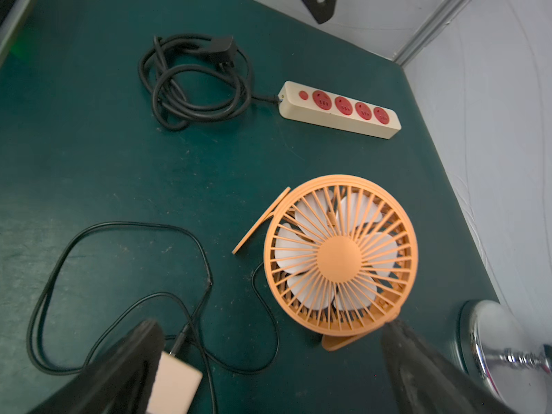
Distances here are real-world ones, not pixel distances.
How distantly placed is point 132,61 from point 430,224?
0.56m

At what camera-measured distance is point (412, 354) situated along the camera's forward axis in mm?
80

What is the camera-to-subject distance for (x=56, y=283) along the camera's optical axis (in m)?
0.19

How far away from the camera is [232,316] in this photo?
0.24 meters

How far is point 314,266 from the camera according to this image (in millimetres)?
193

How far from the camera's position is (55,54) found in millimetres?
257

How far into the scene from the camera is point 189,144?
0.29 m

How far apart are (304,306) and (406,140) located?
0.51m

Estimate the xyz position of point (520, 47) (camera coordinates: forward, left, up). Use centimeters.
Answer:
(44.9, -45.9, 28.1)

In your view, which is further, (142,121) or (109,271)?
(142,121)

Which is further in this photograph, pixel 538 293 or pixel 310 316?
pixel 538 293

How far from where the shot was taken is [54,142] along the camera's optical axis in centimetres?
22.4

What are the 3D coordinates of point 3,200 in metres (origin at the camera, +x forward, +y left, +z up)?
(0.190, 0.235, 0.005)

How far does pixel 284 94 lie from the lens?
374mm

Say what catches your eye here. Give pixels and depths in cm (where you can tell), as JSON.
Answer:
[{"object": "pale pink plug adapter", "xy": [176, 383], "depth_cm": 18.0}, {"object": "thin black cable", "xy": [129, 224]}, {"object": "orange desk fan", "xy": [338, 255], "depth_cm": 19.4}]

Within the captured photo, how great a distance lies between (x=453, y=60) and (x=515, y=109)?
178 mm

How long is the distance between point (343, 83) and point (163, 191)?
459 millimetres

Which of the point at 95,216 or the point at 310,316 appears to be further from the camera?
the point at 95,216
